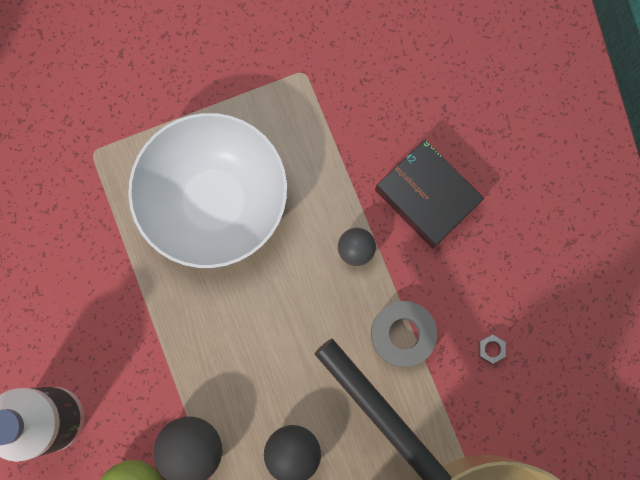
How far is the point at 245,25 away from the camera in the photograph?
93.0 centimetres

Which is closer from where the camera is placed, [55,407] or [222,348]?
[55,407]

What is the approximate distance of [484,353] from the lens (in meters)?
0.860

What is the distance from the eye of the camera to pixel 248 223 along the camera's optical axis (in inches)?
34.90

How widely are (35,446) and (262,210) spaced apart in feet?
1.042

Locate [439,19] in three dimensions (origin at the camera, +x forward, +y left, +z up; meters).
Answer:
(0.932, -0.132, 0.244)

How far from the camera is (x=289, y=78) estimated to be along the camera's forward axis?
3.020 feet

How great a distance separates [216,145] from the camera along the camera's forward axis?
89.2 cm

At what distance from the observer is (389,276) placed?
2.908 feet

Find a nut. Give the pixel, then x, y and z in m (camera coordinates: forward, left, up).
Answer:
(500, 349), at (0.864, -0.185, -0.112)

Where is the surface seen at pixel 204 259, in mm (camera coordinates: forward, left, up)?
(856, 118, -20)

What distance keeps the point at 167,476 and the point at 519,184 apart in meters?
0.470

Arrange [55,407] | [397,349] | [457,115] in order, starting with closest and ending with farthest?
[55,407], [397,349], [457,115]

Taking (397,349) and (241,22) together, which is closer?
(397,349)

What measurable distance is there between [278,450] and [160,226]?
25.8cm

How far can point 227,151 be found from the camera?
0.894 meters

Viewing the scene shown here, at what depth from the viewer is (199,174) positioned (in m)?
0.899

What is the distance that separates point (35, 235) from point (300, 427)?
346mm
